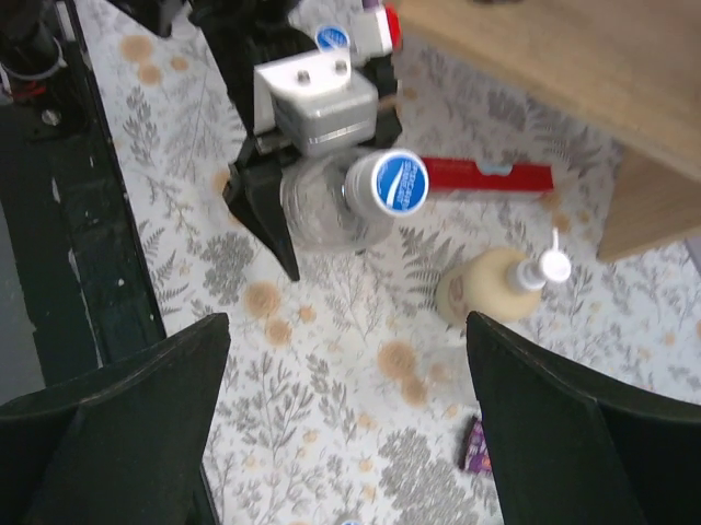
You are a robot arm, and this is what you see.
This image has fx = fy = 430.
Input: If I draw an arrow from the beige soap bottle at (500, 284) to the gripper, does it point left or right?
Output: left
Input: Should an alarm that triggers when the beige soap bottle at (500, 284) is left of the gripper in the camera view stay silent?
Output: yes
